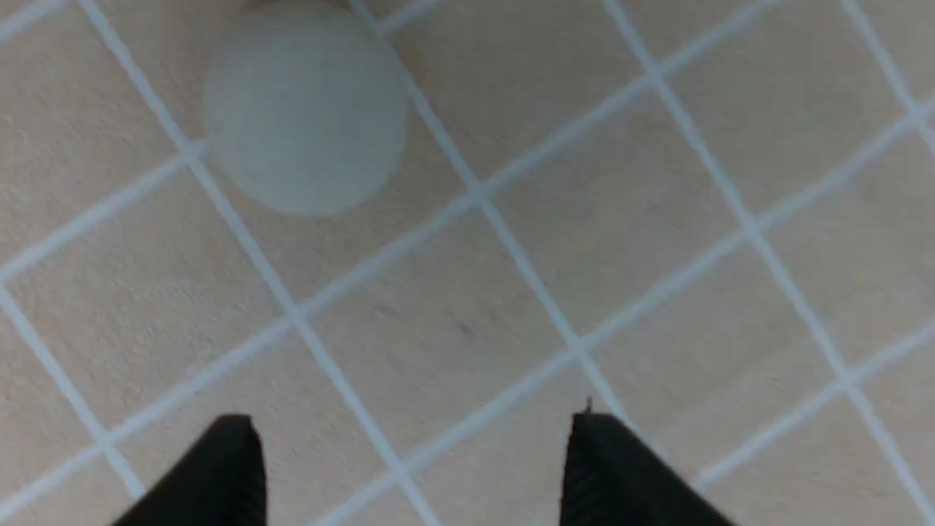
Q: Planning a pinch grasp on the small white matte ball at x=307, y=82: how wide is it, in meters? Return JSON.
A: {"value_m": 0.044}
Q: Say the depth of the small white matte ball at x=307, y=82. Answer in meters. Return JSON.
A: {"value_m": 0.211}
